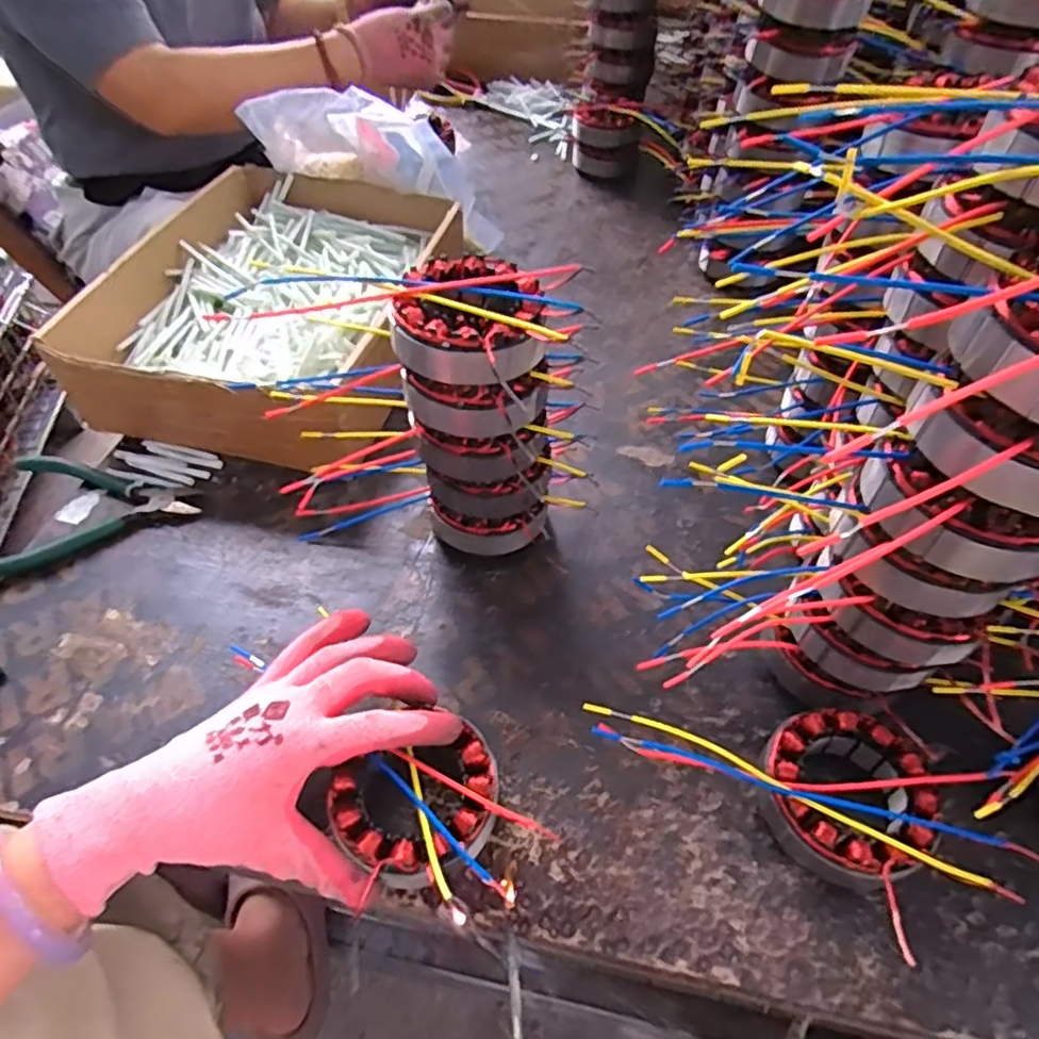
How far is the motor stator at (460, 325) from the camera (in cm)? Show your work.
Opposite edges: (391, 320), (542, 320)
Actual size: about 8.4 cm
Size in pixels = 542 - 391 = 151 px
Focal length: about 680 px
Distance from the camera = focal length * actual size / size in pixels = 680 * 8.4 / 151 = 37.8 cm
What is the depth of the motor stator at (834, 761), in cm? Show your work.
Opposite edges: (847, 710), (848, 889)
Actual size: about 9.7 cm
Size in pixels = sqrt((848 - 847)^2 + (889 - 710)^2) = 179 px
Distance from the camera = focal length * actual size / size in pixels = 680 * 9.7 / 179 = 36.8 cm
